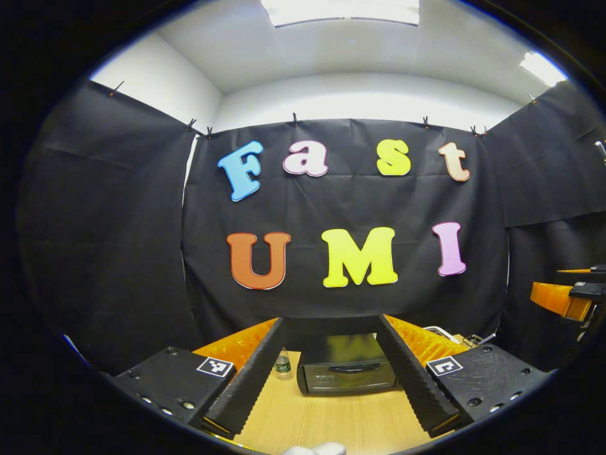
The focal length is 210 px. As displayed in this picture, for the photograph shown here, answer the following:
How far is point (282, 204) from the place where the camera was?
2.798ft

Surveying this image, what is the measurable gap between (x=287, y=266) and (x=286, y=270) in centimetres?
1.6

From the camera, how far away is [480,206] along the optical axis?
0.700 meters

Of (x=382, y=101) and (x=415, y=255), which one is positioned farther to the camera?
(x=382, y=101)

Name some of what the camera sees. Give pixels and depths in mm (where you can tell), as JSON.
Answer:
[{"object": "black electric oven", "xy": [345, 373]}, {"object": "small bottle", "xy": [282, 363], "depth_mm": 470}, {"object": "wooden table", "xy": [336, 421]}]

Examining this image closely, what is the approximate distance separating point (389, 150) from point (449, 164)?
1.098ft

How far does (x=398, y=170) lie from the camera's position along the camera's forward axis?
82.4 cm

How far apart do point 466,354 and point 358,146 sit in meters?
0.960

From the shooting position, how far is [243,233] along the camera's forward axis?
853mm

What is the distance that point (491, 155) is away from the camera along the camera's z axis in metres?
0.673

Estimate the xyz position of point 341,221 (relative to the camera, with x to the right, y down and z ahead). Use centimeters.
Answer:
(16.0, -2.9, 81.9)

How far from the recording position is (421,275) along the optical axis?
0.731 metres

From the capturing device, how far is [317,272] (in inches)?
31.46

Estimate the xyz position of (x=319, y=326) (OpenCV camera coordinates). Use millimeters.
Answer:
(55, 454, 725)

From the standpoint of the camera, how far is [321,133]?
0.879 meters

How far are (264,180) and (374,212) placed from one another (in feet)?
1.666

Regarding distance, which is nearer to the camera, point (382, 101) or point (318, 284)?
point (318, 284)

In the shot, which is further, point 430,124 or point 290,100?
point 290,100
